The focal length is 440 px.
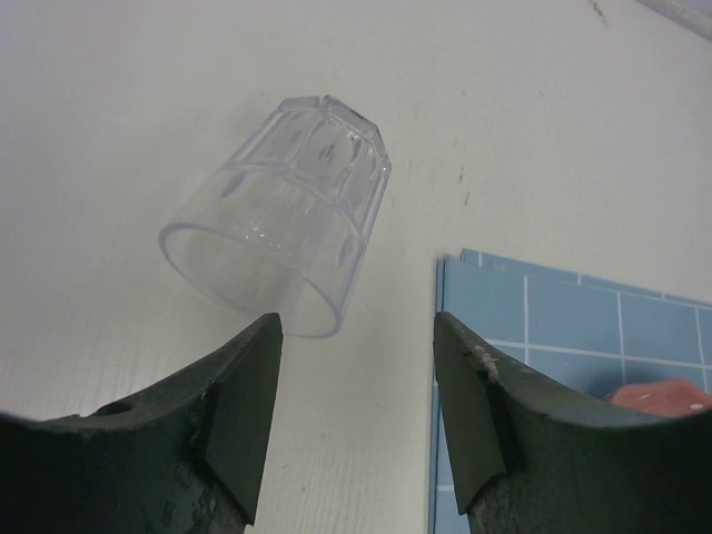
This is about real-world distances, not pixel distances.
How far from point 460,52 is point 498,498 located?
0.307 m

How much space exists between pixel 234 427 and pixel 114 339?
0.440 feet

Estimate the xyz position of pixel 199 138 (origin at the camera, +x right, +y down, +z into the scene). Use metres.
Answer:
(-0.087, -0.068, 0.231)

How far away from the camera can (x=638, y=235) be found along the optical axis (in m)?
0.334

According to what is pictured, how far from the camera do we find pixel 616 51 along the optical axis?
0.378 m

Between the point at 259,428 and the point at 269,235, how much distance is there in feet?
0.436

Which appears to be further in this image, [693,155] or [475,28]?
[693,155]

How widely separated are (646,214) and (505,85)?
6.08 inches

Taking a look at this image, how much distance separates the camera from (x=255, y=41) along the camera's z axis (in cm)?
25.5

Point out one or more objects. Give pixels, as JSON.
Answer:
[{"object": "clear glass", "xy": [279, 217]}]

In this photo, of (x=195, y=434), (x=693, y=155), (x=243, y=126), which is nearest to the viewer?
(x=195, y=434)

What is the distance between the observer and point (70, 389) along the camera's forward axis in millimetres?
186

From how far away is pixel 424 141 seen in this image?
0.926 ft

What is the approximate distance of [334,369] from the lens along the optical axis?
0.228 metres

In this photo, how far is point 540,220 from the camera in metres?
0.302

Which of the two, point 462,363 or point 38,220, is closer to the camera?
point 462,363

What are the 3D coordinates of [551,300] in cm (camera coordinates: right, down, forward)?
(12.6, 2.3, 28.8)

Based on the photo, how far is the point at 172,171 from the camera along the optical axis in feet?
0.728
